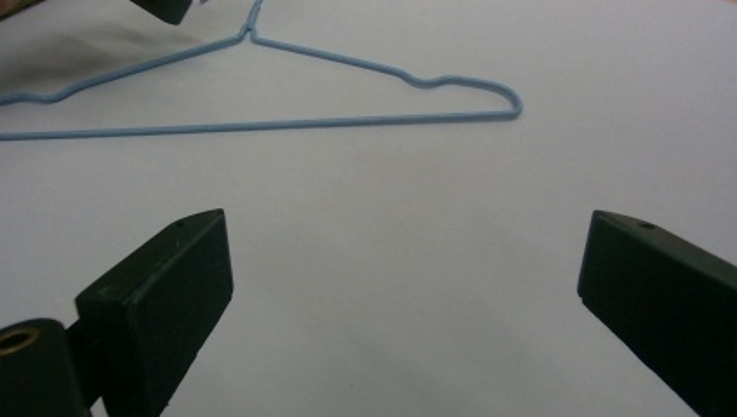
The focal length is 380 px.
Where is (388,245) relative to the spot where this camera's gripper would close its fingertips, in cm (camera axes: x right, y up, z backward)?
(0.2, -1.4, -9.5)

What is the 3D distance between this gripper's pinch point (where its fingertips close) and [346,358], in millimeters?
92

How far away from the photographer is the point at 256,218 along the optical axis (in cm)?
21.9

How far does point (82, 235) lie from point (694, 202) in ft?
1.167

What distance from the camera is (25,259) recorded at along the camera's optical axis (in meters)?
0.207

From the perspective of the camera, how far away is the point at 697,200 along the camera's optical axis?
0.221 meters

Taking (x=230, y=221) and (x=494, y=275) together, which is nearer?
(x=494, y=275)

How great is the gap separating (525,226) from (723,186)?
0.128m

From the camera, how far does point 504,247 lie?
8.12 inches

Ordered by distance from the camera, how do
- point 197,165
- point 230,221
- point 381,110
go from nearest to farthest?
point 230,221
point 197,165
point 381,110

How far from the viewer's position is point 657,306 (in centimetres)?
7.4

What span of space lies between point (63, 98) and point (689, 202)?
1.393 ft

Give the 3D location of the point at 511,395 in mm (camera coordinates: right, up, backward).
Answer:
(64, -83, -167)

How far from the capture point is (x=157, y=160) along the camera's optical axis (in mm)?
244

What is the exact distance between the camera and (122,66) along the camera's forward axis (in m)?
0.296

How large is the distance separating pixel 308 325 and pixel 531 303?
111 millimetres

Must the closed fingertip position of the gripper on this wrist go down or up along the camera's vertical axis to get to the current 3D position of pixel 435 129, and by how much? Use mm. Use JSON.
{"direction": "up", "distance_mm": 59}

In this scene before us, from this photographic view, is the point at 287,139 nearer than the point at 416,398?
No

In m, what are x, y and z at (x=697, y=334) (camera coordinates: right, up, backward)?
(0.059, -0.022, -0.067)

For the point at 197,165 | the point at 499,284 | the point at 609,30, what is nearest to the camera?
the point at 499,284

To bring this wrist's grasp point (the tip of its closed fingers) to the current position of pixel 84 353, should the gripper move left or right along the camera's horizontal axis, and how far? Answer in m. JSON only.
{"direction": "left", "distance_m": 0.053}

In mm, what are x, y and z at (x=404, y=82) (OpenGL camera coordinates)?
(27, 93, -280)

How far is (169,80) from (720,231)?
372 millimetres

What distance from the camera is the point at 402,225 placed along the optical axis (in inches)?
8.46

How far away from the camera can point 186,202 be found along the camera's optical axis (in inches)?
8.88

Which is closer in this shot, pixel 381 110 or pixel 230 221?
pixel 230 221

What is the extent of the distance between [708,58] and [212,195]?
14.90 inches
